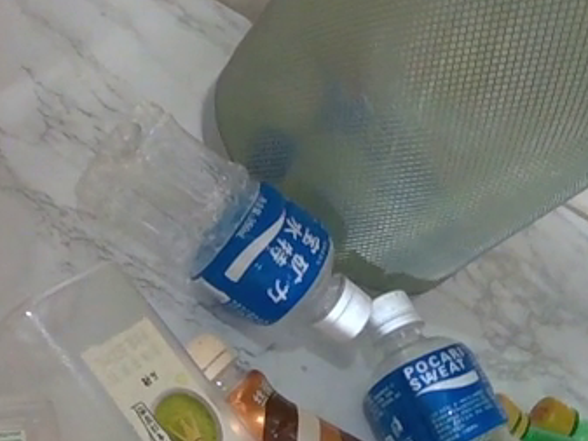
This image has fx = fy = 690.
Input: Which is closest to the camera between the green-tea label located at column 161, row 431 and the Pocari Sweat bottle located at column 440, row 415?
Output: The green-tea label
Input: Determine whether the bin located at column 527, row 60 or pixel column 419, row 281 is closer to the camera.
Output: The bin located at column 527, row 60
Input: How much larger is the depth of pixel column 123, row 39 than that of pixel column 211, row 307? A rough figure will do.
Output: 8 centimetres
